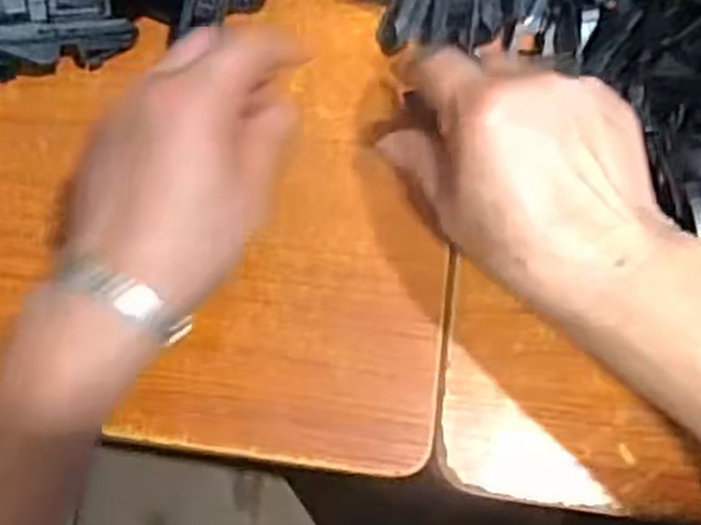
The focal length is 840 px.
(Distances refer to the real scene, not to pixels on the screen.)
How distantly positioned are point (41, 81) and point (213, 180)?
178 mm

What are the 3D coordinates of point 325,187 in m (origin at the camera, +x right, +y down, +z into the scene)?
(-0.013, -0.037, 0.418)

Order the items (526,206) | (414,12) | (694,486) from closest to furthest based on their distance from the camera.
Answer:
(526,206) → (694,486) → (414,12)

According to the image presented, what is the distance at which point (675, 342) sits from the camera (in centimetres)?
30.4

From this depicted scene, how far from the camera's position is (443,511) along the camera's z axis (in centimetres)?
56.2

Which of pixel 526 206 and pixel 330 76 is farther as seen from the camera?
pixel 330 76

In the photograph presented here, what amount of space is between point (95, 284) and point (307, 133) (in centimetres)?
16.3

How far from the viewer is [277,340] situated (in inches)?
15.68

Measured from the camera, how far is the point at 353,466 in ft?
1.25

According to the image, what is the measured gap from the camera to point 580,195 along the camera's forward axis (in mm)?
322

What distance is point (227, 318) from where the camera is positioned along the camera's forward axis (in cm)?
39.7

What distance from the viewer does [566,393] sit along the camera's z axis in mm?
393

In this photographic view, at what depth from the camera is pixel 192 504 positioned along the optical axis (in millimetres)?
467

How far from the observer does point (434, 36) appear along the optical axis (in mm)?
425

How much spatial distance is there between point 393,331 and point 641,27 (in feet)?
0.60

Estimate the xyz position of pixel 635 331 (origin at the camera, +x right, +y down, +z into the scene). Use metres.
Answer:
(0.098, 0.025, 0.309)

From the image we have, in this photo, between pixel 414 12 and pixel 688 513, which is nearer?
pixel 688 513

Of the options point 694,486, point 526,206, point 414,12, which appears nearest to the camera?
point 526,206

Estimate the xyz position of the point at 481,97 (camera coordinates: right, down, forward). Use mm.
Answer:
(49, -63, 332)

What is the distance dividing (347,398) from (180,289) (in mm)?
121

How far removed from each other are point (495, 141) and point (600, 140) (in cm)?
4.0

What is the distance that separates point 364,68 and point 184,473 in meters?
0.24
